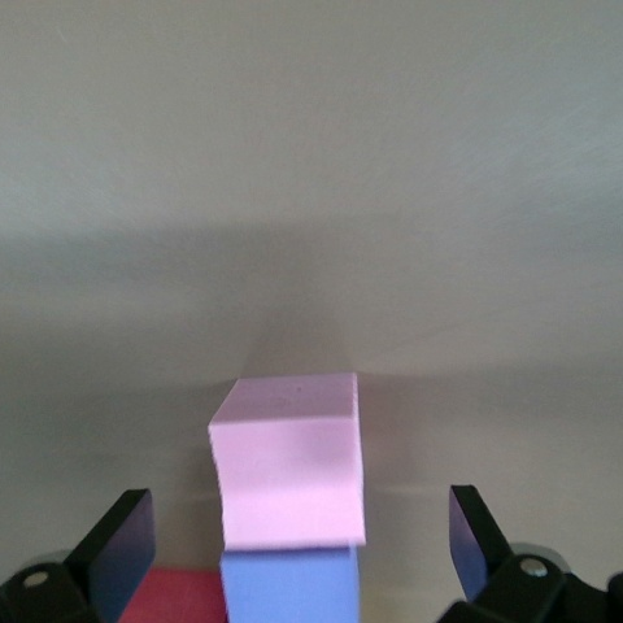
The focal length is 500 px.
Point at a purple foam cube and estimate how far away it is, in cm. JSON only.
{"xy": [291, 480], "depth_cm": 21.6}
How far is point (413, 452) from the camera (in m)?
0.28
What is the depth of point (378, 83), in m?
0.24
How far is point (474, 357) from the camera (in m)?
0.27
